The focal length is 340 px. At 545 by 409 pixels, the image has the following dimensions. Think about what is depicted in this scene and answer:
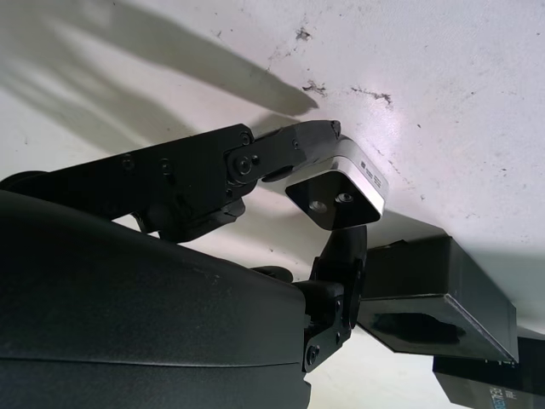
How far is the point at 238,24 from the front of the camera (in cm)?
13.9

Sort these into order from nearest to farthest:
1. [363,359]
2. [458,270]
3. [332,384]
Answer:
[458,270] → [363,359] → [332,384]

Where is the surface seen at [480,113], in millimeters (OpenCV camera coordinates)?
(80, -36, 131)

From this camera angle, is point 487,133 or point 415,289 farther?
point 415,289

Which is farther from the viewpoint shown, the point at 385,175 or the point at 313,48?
the point at 385,175

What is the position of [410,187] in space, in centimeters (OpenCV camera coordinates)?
(6.9, -0.9, 17.4)

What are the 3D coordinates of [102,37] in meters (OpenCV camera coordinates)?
(-0.092, -0.087, 0.172)

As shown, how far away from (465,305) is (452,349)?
0.203 feet

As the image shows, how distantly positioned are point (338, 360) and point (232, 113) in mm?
430

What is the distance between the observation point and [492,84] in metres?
0.122

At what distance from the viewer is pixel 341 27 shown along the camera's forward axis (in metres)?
0.125

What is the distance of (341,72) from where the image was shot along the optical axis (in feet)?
0.457

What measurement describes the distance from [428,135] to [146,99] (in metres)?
0.155

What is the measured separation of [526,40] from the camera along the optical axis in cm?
10.8

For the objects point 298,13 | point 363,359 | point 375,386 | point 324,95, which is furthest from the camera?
point 375,386

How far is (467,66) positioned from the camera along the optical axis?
4.71 inches

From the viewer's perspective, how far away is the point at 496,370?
0.812 ft

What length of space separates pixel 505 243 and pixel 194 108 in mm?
187

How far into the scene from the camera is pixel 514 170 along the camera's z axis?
5.73 inches

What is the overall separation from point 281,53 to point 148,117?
0.106m

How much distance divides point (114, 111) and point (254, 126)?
0.329 ft

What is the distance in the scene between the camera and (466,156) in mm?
149

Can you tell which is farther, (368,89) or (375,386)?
(375,386)
